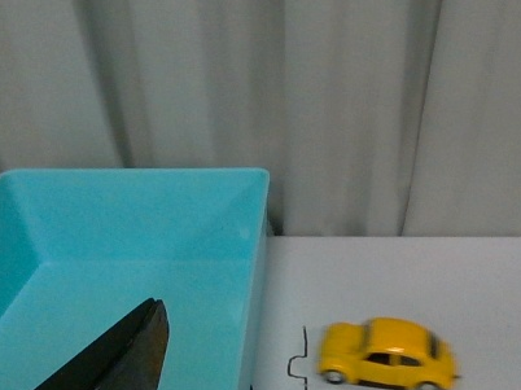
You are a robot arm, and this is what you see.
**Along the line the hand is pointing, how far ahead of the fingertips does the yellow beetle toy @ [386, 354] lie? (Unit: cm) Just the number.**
19.7

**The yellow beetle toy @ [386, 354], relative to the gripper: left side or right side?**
right

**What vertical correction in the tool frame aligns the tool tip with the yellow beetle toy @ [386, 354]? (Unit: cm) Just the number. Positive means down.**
22.7

